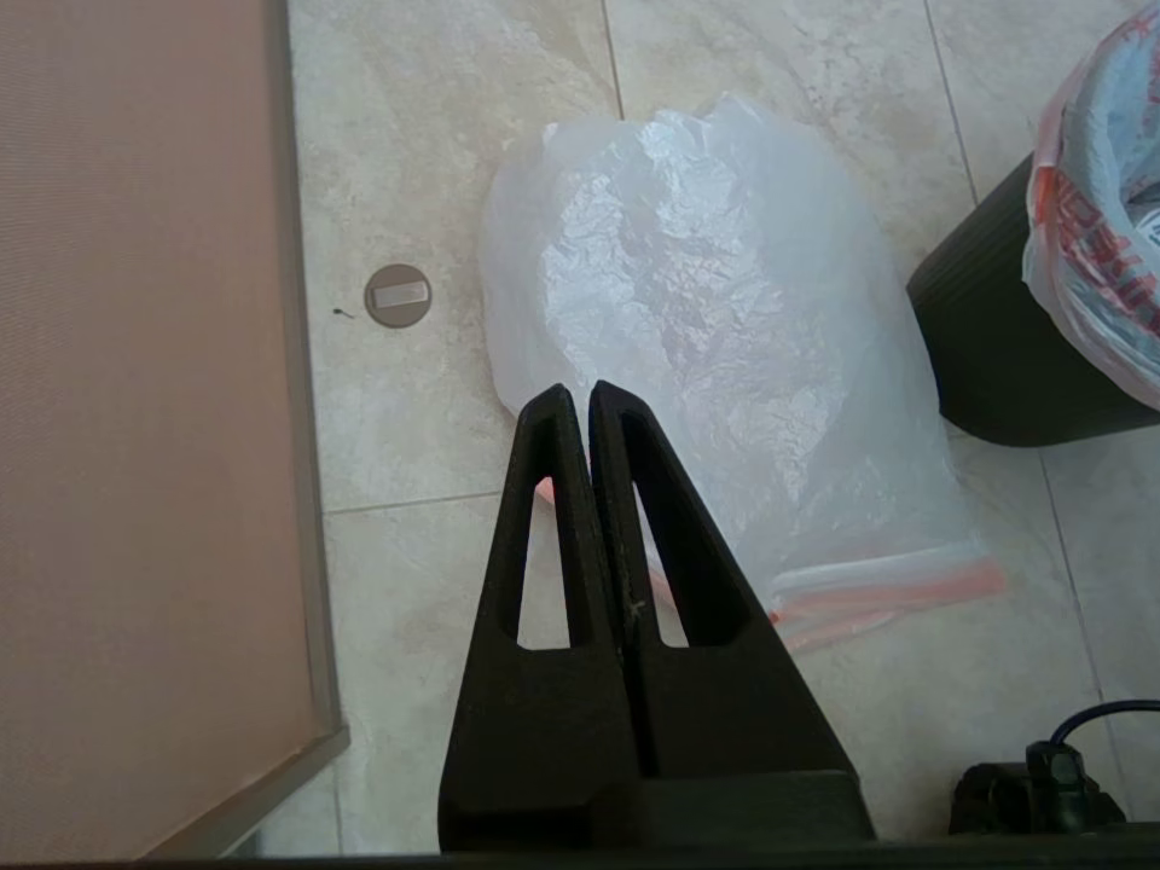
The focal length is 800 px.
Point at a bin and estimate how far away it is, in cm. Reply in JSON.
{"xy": [989, 352], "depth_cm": 56.8}
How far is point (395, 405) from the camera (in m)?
0.677
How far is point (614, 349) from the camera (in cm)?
53.3
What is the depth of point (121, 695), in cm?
34.1
